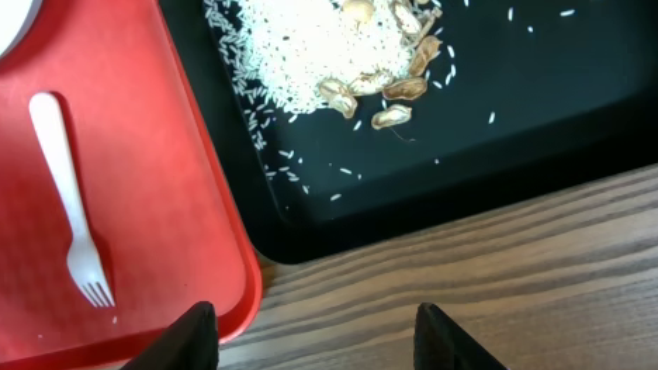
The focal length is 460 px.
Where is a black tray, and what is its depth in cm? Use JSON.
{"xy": [620, 89], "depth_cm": 25.4}
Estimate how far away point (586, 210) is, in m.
0.27
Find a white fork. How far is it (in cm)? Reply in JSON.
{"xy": [83, 258], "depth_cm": 32.4}
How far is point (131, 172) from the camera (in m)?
0.31
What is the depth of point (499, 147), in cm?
27.0
